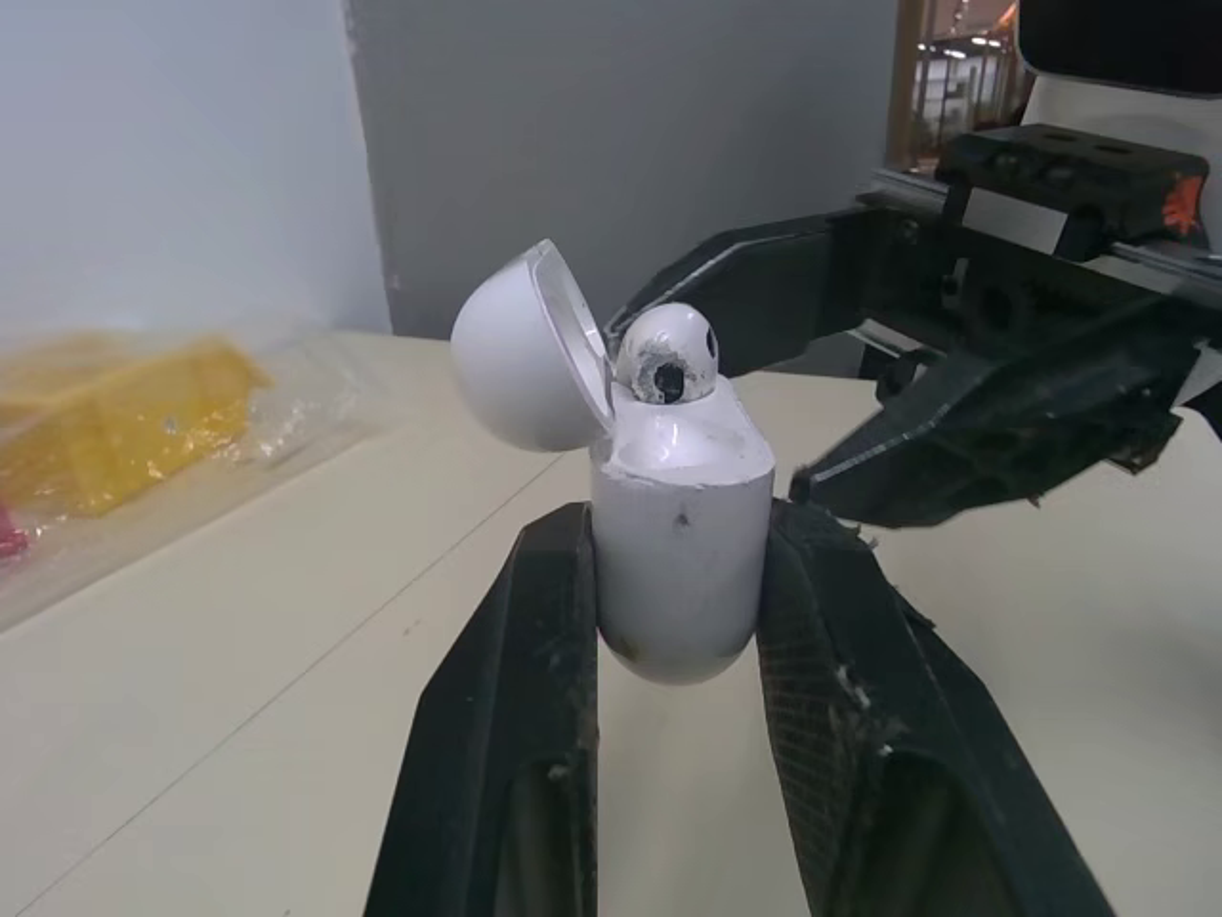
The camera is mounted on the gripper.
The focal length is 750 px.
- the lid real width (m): 0.017
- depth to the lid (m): 0.079
